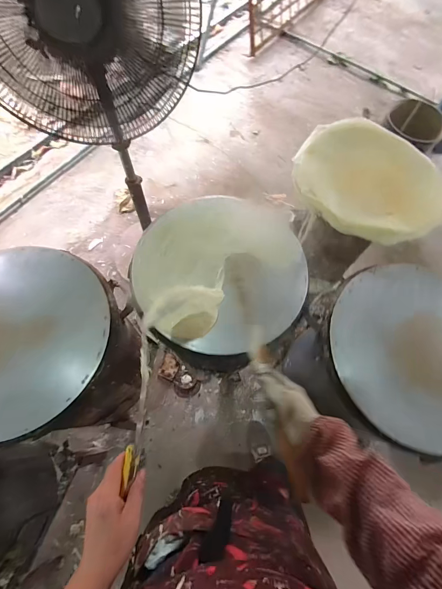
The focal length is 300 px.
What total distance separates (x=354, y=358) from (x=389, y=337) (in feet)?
0.31

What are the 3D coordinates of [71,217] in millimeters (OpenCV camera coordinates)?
(-835, -433, 1689)

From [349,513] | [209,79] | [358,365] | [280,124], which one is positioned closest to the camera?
[349,513]

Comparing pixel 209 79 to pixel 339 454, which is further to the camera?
pixel 209 79

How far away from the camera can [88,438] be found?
4.169 feet

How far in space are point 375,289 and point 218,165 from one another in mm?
1505

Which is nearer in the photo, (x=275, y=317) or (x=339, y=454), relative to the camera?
(x=339, y=454)

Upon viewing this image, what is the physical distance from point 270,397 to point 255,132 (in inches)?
79.52

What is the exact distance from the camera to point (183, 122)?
2034mm

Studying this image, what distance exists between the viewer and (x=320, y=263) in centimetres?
106.0

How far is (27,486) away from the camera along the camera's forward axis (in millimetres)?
808

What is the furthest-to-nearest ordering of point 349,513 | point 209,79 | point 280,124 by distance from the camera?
point 209,79 → point 280,124 → point 349,513

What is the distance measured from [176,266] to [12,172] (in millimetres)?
1780

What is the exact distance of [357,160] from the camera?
763mm

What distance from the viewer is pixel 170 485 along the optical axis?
3.969 feet

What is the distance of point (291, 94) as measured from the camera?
227.0 centimetres

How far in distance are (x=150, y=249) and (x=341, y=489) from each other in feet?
1.84

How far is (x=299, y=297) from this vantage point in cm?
66.7

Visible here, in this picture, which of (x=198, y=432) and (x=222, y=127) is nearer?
(x=198, y=432)

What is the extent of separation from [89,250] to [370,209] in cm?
138.9

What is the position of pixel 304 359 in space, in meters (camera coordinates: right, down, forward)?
(0.268, 0.205, 0.964)

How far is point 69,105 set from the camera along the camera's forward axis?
0.76 metres

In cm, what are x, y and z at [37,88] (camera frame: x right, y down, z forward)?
(-42.9, -48.5, 69.7)
